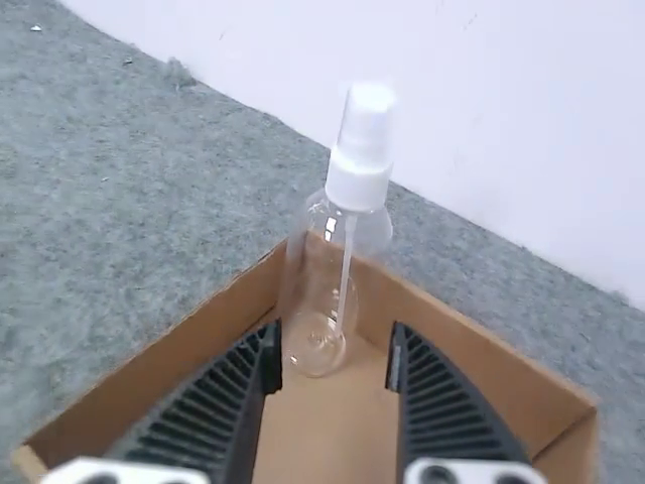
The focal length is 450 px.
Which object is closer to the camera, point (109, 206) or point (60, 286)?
point (60, 286)

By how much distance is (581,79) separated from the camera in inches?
10.87

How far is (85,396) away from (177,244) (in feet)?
0.40

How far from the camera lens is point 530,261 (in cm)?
33.7

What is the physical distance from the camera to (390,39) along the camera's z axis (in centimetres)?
32.5

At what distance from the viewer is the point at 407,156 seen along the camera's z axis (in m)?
0.36

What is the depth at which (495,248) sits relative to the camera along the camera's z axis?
340 mm

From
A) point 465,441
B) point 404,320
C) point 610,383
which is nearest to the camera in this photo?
point 465,441

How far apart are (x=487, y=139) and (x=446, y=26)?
3.17 inches

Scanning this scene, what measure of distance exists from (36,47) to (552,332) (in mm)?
494

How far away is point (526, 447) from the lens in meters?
0.22

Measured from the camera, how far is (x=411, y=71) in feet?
1.08

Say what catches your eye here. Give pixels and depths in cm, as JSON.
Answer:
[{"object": "upright capped bottle", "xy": [341, 227], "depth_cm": 19.1}, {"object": "cardboard box", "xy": [171, 375], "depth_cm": 21.2}]

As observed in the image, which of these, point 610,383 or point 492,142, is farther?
point 492,142

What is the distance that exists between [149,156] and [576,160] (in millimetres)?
298

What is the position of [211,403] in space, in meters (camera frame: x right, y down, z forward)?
(-0.025, 0.033, 0.093)

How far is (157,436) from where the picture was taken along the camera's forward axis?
81 mm

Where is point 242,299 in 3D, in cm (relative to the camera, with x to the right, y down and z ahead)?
(-4.5, 2.9, 22.7)
